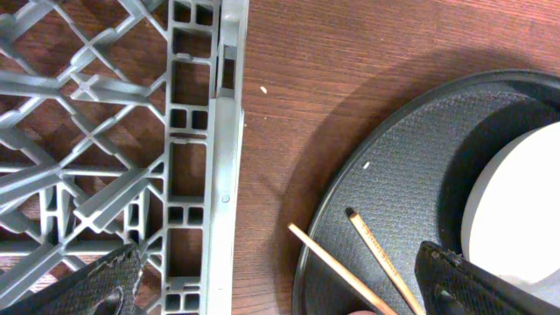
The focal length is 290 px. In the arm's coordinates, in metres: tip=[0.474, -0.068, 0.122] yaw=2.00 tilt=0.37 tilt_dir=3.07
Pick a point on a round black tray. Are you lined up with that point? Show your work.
Round black tray: at (411, 166)
Going straight down, the gripper lands at: (249, 179)
Gap right in the image ~ 0.138 m
Gap up in the image ~ 0.008 m
Image right, in the arm's axes = (cos(yaw), sin(yaw)) = (cos(2.00), sin(2.00)) = (-0.416, 0.909)
Image up, in the arm's axes = (-sin(yaw), cos(yaw)) = (-0.909, -0.416)
Move = gap right * image right + gap up * image up = 0.138 * (-0.416, 0.909) + 0.008 * (-0.909, -0.416) = (-0.065, 0.122) m
Goal = tip + move = (0.474, -0.068) + (-0.065, 0.122) = (0.409, 0.054) m
Distance to move = sqrt((-0.065)**2 + 0.122**2) = 0.138 m
Lined up (within 0.02 m)? 0.138 >= 0.02, so no
